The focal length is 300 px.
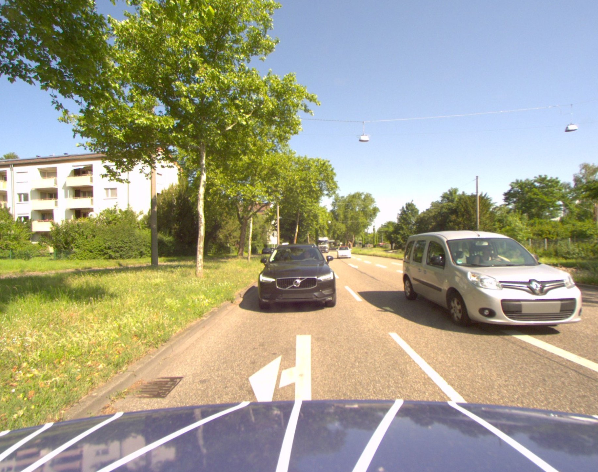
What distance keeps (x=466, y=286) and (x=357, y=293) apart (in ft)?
16.9

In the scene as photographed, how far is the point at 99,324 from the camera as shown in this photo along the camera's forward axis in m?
5.78

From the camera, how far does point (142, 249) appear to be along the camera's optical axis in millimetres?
30081

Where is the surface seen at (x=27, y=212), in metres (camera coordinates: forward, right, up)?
(39.51, -35.73, 2.98)

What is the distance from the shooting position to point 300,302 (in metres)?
6.53

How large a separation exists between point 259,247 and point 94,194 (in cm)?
3605

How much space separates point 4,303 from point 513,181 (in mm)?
64960

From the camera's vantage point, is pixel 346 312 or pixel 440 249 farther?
pixel 346 312

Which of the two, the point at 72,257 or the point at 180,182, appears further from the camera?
the point at 180,182

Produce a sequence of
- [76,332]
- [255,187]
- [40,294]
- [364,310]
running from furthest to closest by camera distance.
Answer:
[255,187], [40,294], [364,310], [76,332]

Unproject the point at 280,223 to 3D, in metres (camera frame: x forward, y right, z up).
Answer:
(45.46, -2.85, 1.75)

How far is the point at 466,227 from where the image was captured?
43.9 m

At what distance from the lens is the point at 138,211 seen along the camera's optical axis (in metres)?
37.2

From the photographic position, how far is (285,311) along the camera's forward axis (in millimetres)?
7627

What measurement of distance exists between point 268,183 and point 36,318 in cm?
1878

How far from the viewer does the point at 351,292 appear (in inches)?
406

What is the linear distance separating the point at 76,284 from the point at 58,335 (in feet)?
21.8

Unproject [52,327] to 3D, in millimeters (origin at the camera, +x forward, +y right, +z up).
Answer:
(5536, -4638, -1717)

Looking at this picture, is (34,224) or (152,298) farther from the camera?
(34,224)

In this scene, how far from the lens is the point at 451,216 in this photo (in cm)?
4561

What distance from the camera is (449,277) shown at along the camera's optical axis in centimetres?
552

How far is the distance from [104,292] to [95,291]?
38 cm

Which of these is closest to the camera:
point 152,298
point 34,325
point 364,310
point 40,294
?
point 34,325
